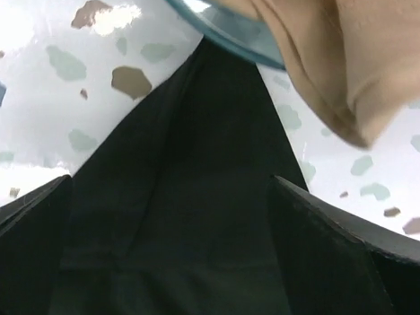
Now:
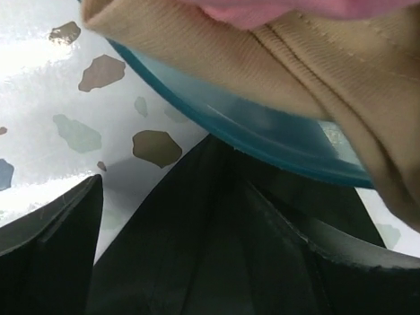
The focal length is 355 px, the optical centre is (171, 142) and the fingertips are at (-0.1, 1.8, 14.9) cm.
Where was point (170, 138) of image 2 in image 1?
[143, 75]
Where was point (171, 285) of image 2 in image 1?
[134, 199]
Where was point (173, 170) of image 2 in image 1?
[141, 103]
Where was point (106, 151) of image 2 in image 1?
[89, 81]
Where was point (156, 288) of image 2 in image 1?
[121, 201]
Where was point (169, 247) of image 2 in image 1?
[134, 166]
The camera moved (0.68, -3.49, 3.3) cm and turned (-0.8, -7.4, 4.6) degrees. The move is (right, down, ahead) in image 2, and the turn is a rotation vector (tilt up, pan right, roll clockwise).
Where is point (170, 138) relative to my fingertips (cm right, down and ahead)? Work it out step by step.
In image 1: (143, 75)
Lens distortion: small
Without the rotation = (143, 75) rotated by (0.8, 7.4, -4.6) degrees = (183, 71)
Disparity in y = 71 - 138 = -67 px
Pixels from centre = 71 - 142 = -71 px
Depth = (focal length × move down - pixels from centre × move ahead) / disparity = (355 × (-3.49) - (-71) × 3.3) / (-67) = (-1238.95 - (-234.3)) / (-67) = -1004.65 / (-67) = 15.0 cm
Right of the camera = (x - centre x) × depth / focal length = (170 - 171) × 15.0 / 355 = 0.0 cm
Down from the camera = (y - centre y) × depth / focal length = (138 - 142) × 15.0 / 355 = -0.2 cm
From the fingertips = (right, down, depth) - fingertips = (0.0, -0.2, 15.0) - (-0.1, 1.8, 14.9) = (0.1, -2.0, 0.1) cm
Would closing now pinch that exact spot? no
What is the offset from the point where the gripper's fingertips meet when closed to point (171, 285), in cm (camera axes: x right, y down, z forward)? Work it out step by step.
In image 1: (134, 199)
Lens distortion: small
Without the rotation = (134, 199) rotated by (0.8, 7.4, -4.6) degrees = (184, 195)
Disparity in y = 195 - 285 = -90 px
Pixels from centre = 195 - 142 = 53 px
Depth = (focal length × move down - pixels from centre × move ahead) / disparity = (355 × (-3.49) - 53 × 3.3) / (-90) = (-1238.95 - 174.9) / (-90) = -1413.85 / (-90) = 15.7 cm
Right of the camera = (x - centre x) × depth / focal length = (171 - 171) × 15.7 / 355 = 0.0 cm
Down from the camera = (y - centre y) × depth / focal length = (285 - 142) × 15.7 / 355 = 6.3 cm
From the fingertips = (right, down, depth) - fingertips = (0.0, 6.3, 15.7) - (-0.1, 1.8, 14.9) = (0.1, 4.5, 0.8) cm
Would closing now pinch that exact spot? no
